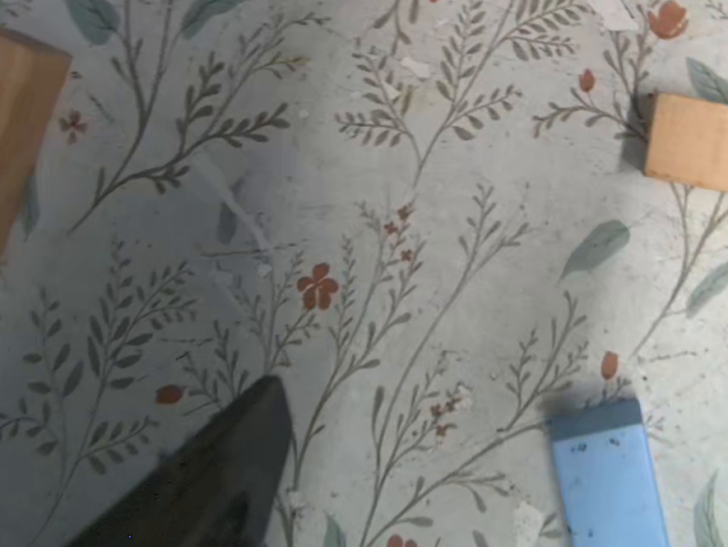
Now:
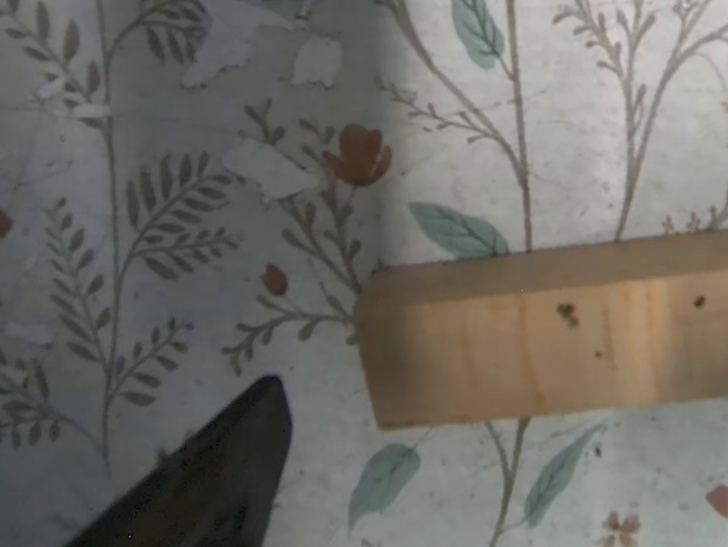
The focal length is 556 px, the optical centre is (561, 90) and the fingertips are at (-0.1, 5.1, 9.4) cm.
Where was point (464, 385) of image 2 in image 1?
[708, 160]
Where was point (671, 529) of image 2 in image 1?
out of view
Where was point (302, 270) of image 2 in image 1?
[606, 79]
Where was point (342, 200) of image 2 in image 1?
[648, 43]
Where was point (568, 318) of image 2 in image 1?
out of view
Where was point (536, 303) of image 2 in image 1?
out of view
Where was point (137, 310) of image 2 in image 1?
[492, 74]
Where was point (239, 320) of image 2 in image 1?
[553, 100]
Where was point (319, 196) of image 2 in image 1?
[635, 36]
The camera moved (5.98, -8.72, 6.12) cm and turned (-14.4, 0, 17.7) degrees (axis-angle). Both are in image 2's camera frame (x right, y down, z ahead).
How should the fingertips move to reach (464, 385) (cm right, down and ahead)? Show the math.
Same point in image 1: (708, 160)
Lens distortion: small
Corrected for the turn = (708, 160) rotated by (14.4, 0, -17.7) degrees = (702, -27)
Parallax in y = -27 - 385 = -412 px
Pixels from centre = -27 - 90 = -117 px
Depth = (focal length * move down - pixels from centre * move ahead) / parallax = (556 * (-8.72) - (-117) * 6.12) / (-412) = (-4848.32 - (-716.04)) / (-412) = -4132.28 / (-412) = 10.0 cm
Right of the camera ~ -1.8 cm
Down from the camera ~ 5.0 cm
Offset = (right, down, depth) - fingertips = (-1.8, 5.0, 10.0) - (-0.1, 5.1, 9.4) = (-1.7, -0.1, 0.6) cm
Would the fingertips close on that exact spot? maybe
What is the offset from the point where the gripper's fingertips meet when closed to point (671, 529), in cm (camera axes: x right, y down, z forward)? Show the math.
Same point in image 1: out of view, so can't triangulate
Depth ~ 12.8 cm
Right of the camera ~ 2.5 cm
Down from the camera ~ 9.5 cm
Offset = (right, down, depth) - fingertips = (2.5, 9.5, 12.8) - (-0.1, 5.1, 9.4) = (2.6, 4.4, 3.4) cm
Would the fingertips close on that exact spot? no
